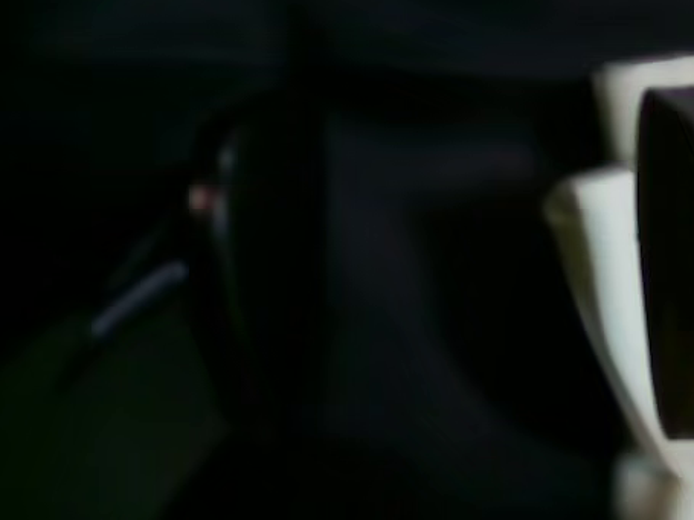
est. distance point (x=513, y=25) to point (x=423, y=424) (inches): 4.2
distance from camera to point (x=417, y=60) (inches): 8.5
point (x=687, y=481) distance from lens (inches): 7.4
